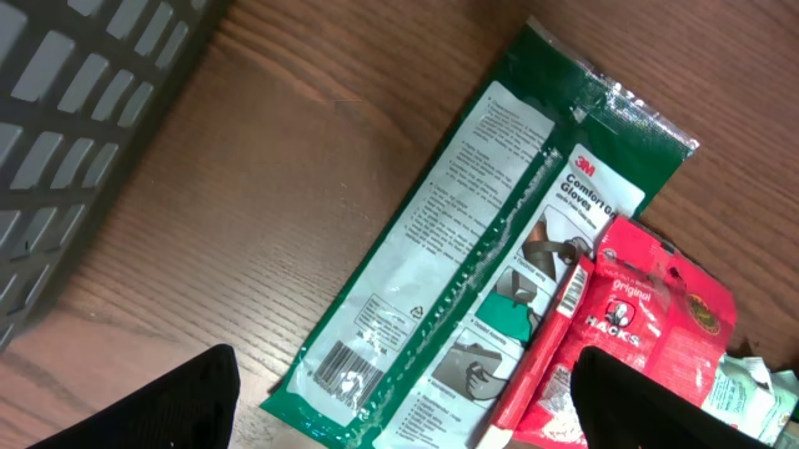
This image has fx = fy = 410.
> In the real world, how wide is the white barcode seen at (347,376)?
around 3.7cm
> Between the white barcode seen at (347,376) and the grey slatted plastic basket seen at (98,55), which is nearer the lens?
the grey slatted plastic basket
